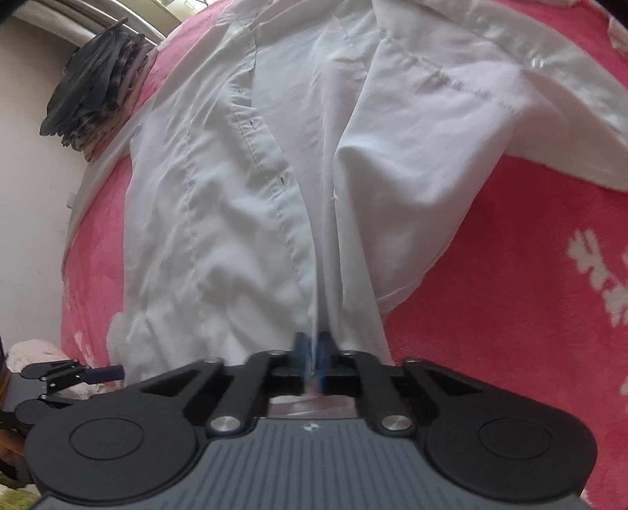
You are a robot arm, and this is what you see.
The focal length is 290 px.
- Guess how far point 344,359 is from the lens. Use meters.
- 0.097 m
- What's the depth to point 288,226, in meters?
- 0.196 m
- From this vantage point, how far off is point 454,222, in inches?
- 5.6 in
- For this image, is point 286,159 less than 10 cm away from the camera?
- no
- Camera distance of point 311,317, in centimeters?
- 16.9 cm
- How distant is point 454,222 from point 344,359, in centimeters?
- 9.6 cm
